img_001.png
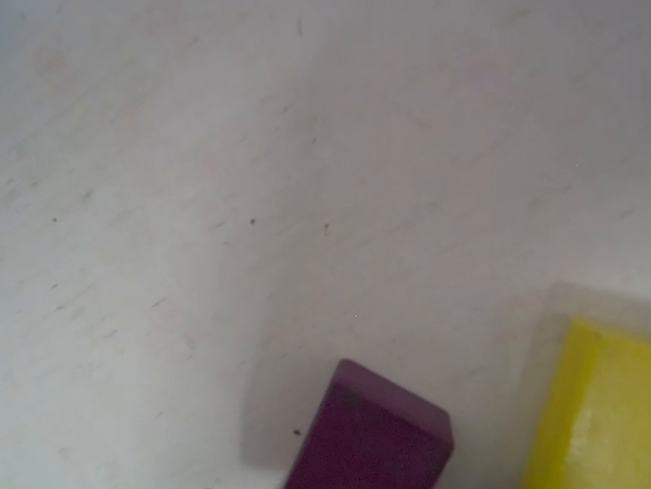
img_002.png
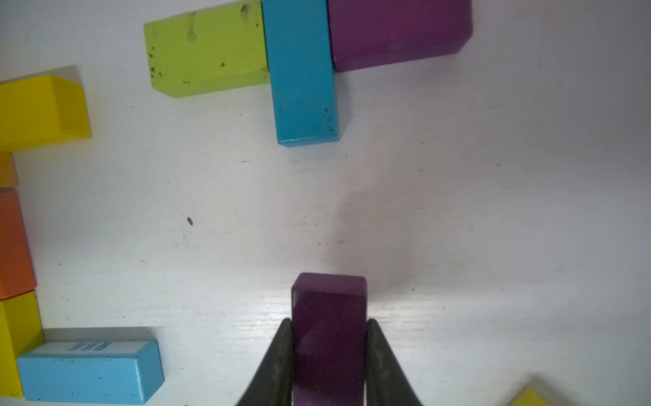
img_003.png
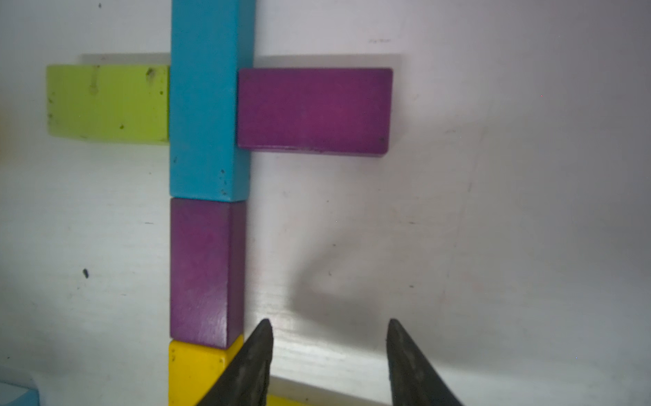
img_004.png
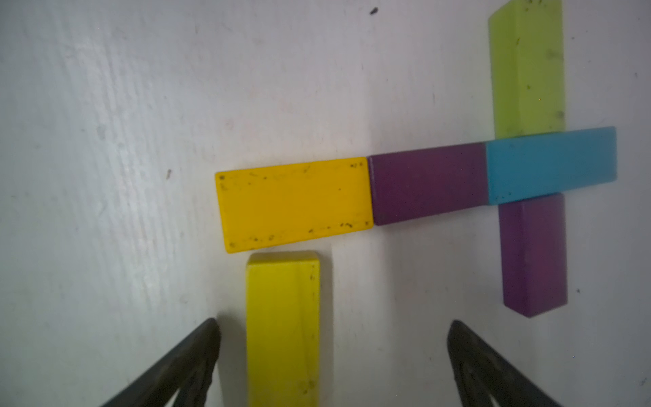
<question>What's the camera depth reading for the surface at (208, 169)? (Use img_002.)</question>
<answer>About 12.8 cm</answer>
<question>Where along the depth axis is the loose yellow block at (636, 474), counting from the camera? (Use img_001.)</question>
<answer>About 7.5 cm</answer>
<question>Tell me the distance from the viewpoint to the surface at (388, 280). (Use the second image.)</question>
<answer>About 12.3 cm</answer>
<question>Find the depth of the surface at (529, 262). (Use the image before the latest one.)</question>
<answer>About 9.5 cm</answer>
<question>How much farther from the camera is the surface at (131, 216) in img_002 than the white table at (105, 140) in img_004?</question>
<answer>5.3 cm</answer>
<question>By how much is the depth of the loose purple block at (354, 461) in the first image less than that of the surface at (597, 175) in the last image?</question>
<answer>3.7 cm</answer>
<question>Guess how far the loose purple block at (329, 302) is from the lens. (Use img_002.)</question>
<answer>About 8.2 cm</answer>
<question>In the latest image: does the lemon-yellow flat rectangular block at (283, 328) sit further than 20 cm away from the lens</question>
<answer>No</answer>
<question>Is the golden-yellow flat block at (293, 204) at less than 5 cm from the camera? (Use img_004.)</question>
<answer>No</answer>
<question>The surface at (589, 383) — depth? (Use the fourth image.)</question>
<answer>About 15.0 cm</answer>
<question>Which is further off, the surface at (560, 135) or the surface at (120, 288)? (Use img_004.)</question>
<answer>The surface at (560, 135)</answer>
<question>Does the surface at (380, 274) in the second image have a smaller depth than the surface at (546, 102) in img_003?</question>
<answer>No</answer>
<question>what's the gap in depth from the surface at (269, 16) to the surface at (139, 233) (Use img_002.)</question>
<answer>About 3.0 cm</answer>
